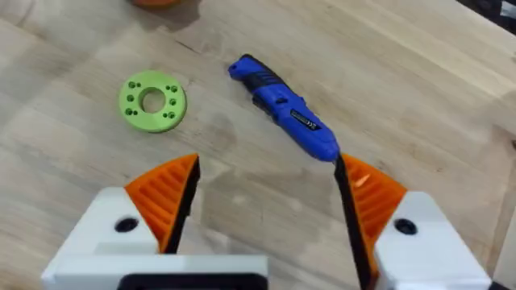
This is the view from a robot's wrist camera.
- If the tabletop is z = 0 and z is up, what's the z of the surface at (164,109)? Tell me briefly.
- Its height is 1.9 centimetres.
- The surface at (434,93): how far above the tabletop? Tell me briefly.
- Its height is 0.0 centimetres.
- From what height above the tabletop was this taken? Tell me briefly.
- The camera is at 44.2 centimetres.
